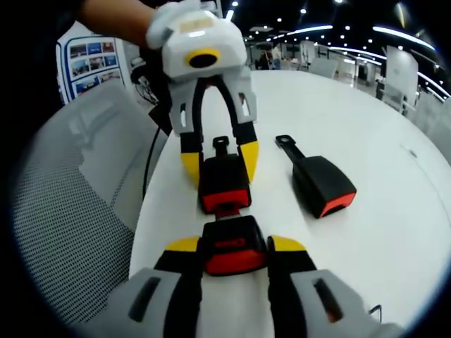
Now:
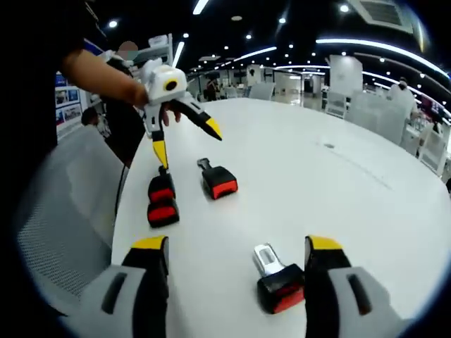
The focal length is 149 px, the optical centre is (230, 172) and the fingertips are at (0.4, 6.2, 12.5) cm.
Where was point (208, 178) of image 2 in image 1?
[311, 180]
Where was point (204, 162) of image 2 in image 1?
[286, 141]
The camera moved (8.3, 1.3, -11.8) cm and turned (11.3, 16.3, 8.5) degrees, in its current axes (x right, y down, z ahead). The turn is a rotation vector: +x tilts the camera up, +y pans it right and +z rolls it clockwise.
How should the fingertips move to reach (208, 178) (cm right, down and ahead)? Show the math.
Match in image 1: (311, 180)
Lens distortion: too large to triangulate
Depth ≈ 26.3 cm
Right of the camera = (x − centre x) × depth ÷ focal length = (208 − 230) × 26.3 ÷ 149 = -3.9 cm
Down from the camera = (y − centre y) × depth ÷ focal length = (178 − 172) × 26.3 ÷ 149 = 1.1 cm
Offset = (right, down, depth) − fingertips = (-3.9, 1.1, 26.3) − (0.4, 6.2, 12.5) = (-4.3, -5.1, 13.8) cm
Between the fingers? no
